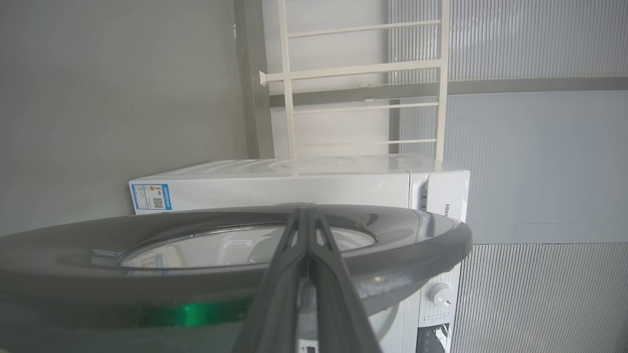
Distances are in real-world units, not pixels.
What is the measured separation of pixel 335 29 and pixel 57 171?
3.275ft

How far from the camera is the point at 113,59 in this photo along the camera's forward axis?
0.554 m

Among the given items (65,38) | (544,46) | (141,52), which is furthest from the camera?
(544,46)

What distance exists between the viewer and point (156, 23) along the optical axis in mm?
674

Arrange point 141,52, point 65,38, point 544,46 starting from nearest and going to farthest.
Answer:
point 65,38 < point 141,52 < point 544,46

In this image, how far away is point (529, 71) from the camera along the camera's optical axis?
0.959 meters

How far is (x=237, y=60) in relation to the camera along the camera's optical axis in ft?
3.799

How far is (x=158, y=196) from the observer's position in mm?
573

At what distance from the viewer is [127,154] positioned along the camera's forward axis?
23.23 inches

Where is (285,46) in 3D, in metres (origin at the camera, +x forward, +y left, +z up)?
(1.036, 0.122, 0.539)

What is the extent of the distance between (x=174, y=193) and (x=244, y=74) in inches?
29.49

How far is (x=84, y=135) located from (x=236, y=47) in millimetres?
846

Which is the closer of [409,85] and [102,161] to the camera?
[102,161]

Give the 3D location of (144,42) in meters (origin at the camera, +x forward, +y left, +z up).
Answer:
(0.641, 0.467, 0.355)

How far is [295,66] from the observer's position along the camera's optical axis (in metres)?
1.070

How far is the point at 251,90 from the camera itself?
43.30 inches

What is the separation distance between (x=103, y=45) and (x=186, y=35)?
32.3 centimetres

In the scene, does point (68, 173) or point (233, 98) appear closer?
point (68, 173)

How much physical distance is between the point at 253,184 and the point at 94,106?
1.295ft

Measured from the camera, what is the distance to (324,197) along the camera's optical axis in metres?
0.498

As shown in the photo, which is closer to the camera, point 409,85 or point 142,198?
point 142,198

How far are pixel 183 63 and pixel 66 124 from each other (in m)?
0.433

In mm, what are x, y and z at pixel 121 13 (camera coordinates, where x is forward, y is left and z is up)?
(567, 479, 391)
